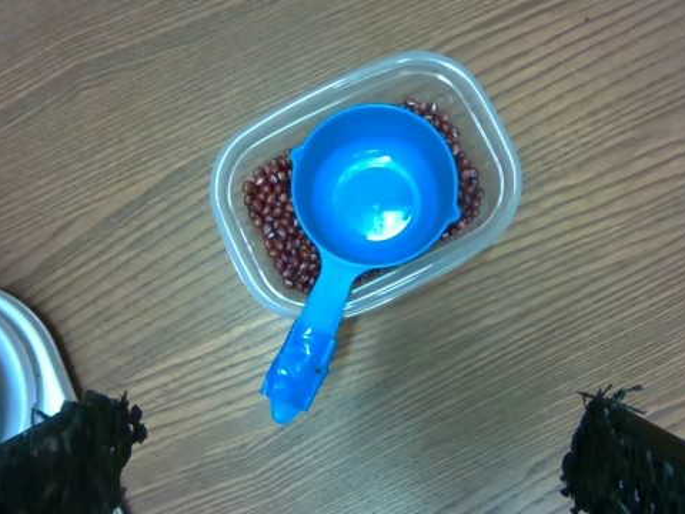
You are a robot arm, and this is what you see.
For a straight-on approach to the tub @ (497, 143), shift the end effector seventy-four millimetres to the right and twenty-three millimetres up.
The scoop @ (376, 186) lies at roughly two hundred seventy-two millimetres from the camera.
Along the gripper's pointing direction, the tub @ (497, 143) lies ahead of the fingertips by one hundred seventy-eight millimetres.
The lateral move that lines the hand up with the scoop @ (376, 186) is ten millimetres to the right.
